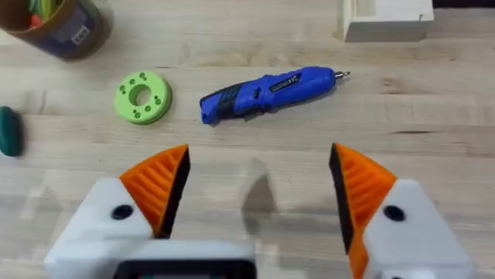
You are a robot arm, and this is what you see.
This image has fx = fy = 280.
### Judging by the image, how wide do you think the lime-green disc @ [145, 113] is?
I'd put it at 0.093m.

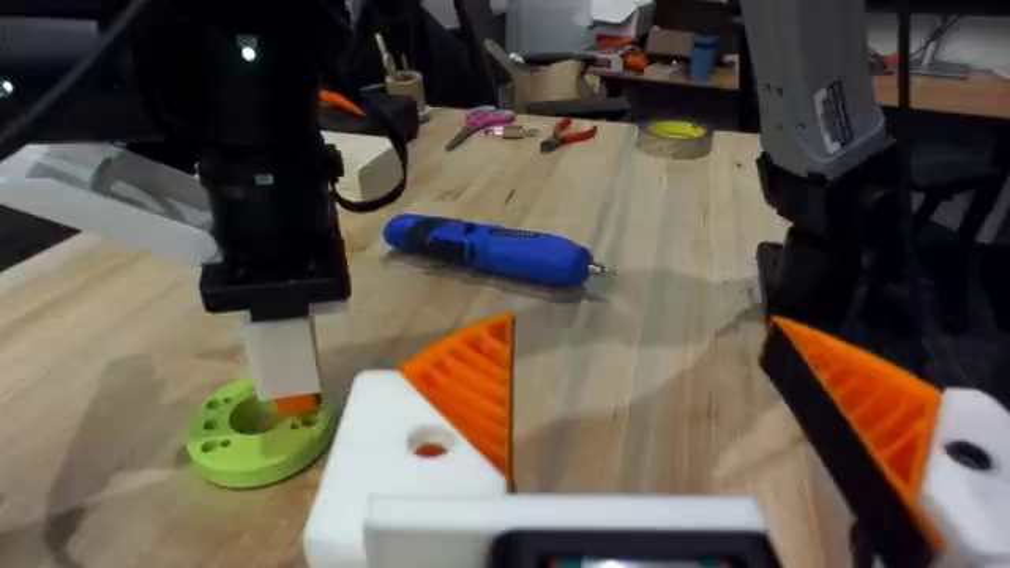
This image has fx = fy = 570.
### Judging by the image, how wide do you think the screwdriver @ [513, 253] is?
I'd put it at 0.043m.

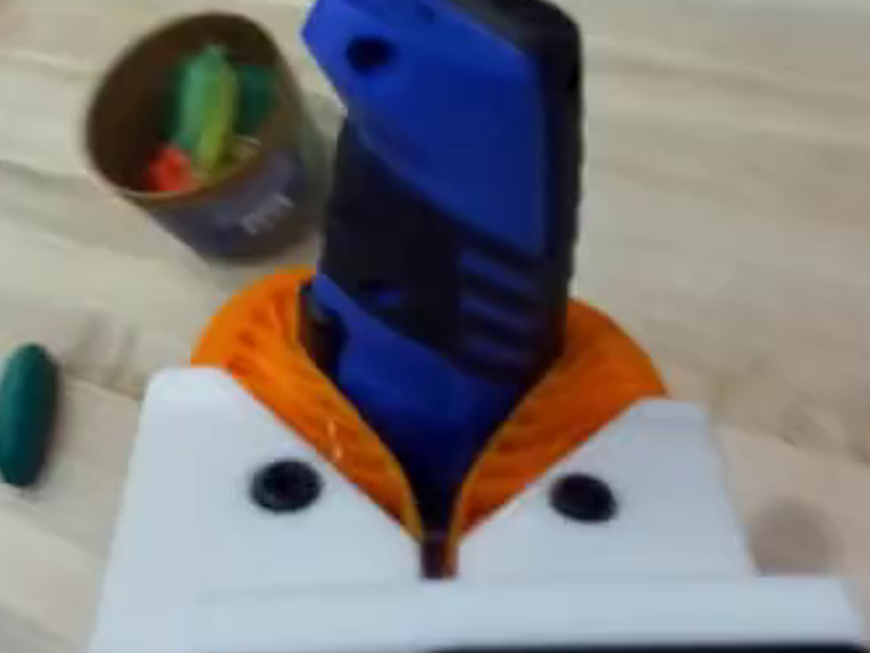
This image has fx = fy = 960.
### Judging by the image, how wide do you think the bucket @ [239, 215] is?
I'd put it at 0.162m.

